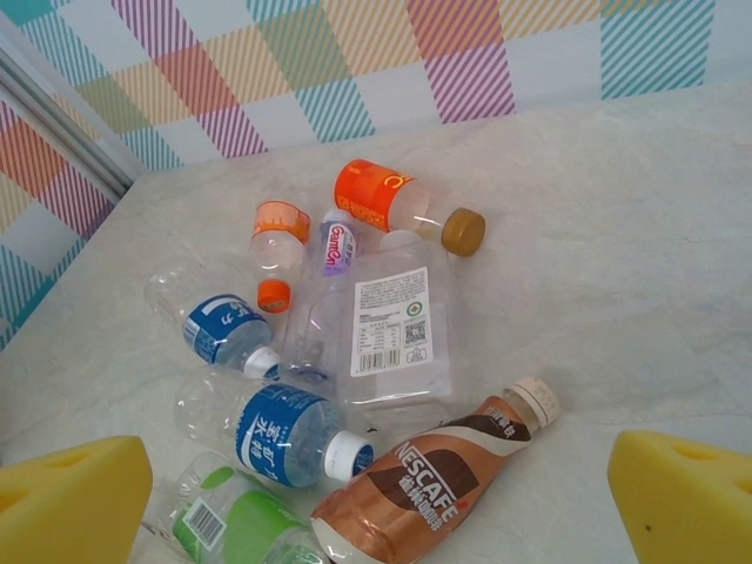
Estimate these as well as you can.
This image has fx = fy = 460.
The remaining forward travel before the fingers are even with the brown nescafe bottle is eleven centimetres.
In the photo, the brown nescafe bottle is found to the right of the gripper.
To point right at the brown nescafe bottle, the image-frame shift for the gripper is down.
